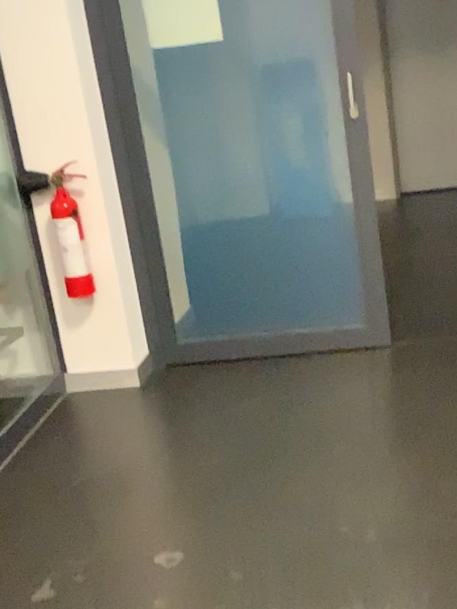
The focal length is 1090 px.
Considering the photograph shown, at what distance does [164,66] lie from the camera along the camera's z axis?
14.3 feet

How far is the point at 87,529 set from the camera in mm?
3313

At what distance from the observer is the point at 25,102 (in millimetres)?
4247

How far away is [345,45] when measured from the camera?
4.22m

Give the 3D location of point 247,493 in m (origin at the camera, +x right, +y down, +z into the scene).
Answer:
(0.06, 0.58, 3.38)

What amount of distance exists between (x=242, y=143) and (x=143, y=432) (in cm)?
122

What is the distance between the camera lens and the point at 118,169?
4.45 m

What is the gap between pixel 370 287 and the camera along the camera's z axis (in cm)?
447

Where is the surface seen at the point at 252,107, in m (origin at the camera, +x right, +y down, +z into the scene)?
(0.10, -0.78, 4.33)

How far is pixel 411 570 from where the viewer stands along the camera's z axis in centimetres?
278

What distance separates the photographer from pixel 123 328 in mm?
4513

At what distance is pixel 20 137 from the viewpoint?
4.28 m

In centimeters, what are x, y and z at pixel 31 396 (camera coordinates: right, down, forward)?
(-78, 36, 443)
